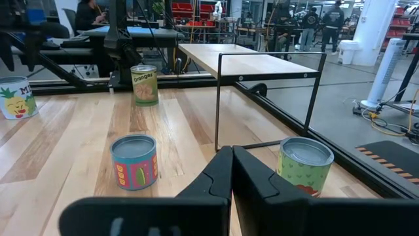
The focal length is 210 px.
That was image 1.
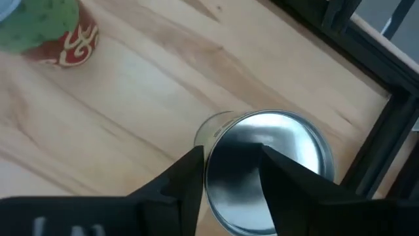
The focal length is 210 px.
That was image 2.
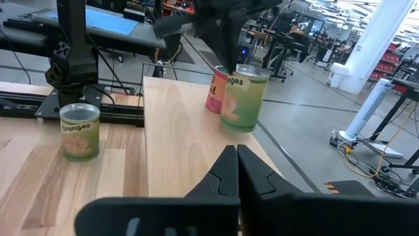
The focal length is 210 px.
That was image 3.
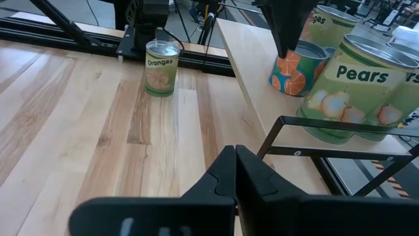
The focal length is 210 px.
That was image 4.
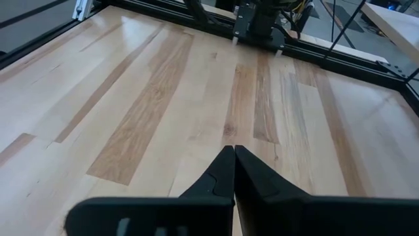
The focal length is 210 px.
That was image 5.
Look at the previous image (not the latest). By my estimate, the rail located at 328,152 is 23 cm from the camera.
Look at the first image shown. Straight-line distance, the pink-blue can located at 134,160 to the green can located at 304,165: 22 cm.
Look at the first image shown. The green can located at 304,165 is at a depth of 25 cm.
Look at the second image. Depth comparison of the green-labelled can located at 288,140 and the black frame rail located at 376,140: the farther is the black frame rail.
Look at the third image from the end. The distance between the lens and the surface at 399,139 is 306 cm.
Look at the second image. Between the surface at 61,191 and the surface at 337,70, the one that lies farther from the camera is the surface at 337,70.
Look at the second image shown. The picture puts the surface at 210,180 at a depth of 11 cm.
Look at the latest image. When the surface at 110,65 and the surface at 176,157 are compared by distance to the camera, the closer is the surface at 176,157.
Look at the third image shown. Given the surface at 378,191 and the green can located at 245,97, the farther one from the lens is the surface at 378,191.
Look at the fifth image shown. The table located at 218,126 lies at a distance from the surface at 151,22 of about 33 cm.
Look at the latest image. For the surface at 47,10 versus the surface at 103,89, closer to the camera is the surface at 103,89.
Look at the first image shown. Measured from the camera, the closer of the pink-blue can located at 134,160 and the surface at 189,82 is the pink-blue can located at 134,160.
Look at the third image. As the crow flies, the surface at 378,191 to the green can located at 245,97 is 253 cm.
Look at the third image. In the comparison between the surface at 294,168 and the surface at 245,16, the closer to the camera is the surface at 245,16.
